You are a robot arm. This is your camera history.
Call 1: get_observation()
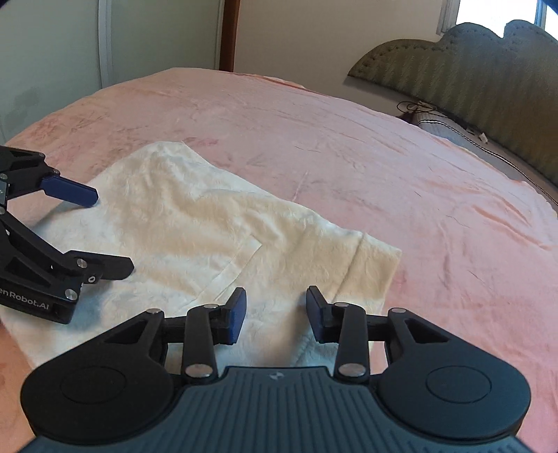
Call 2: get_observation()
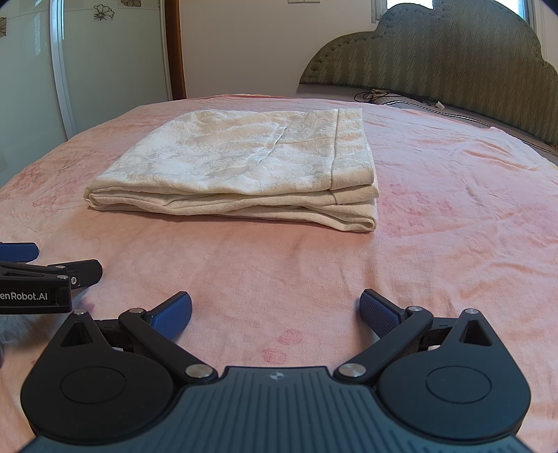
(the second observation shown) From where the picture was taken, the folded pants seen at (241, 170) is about 20.7 centimeters away.
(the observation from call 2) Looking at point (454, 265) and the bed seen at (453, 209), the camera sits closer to point (454, 265).
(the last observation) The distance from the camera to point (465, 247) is 17.9 centimeters.
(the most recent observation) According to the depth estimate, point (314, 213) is 19.6 centimeters from the camera.
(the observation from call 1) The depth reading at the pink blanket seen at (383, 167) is 35.0 centimeters.
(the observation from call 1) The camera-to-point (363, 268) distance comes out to 13.7 centimeters.
